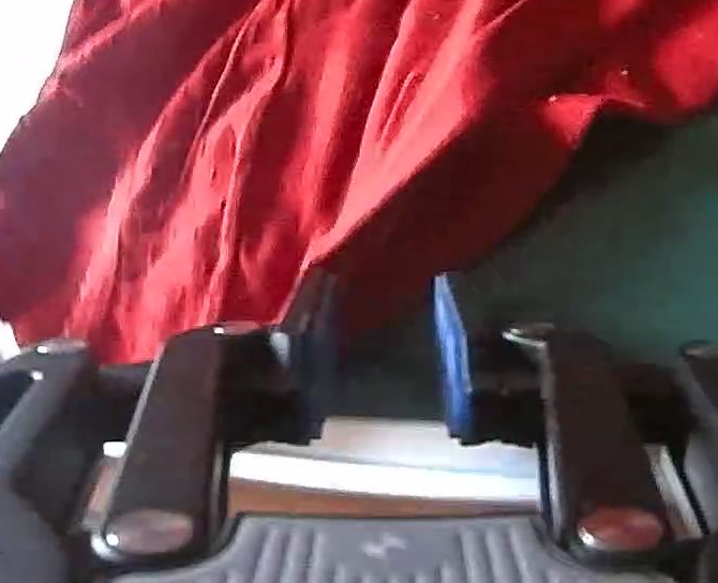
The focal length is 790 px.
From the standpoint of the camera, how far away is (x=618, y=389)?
8.2 centimetres

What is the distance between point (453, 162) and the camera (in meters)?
0.156

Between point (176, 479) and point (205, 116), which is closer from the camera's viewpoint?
point (176, 479)

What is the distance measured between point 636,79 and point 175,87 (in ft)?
0.450

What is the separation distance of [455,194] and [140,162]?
0.358 ft

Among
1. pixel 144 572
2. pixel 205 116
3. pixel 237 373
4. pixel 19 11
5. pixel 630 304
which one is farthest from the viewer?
pixel 19 11

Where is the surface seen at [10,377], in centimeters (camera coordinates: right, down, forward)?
(-3.7, 1.1, 8.0)

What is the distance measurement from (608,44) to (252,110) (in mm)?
93

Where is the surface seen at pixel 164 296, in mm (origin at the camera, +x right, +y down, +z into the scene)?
(-51, 2, 207)

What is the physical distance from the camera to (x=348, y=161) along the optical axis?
0.188m

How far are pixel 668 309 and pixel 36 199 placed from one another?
188mm

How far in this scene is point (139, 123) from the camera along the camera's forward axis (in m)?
0.236

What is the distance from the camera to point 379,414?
0.158m

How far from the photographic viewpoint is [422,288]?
16.0 centimetres

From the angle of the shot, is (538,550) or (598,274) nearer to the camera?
(538,550)

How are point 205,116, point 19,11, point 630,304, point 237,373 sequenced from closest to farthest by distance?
point 237,373 → point 630,304 → point 205,116 → point 19,11

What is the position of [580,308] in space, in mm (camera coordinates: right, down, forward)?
(41, 4, 147)

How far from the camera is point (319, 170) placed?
0.628ft

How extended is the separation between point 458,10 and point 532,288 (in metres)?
0.071

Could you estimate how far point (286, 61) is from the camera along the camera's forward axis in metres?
0.205

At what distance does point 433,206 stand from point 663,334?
0.167ft

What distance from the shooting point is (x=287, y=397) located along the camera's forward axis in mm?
93

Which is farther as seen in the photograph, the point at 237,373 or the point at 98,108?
the point at 98,108
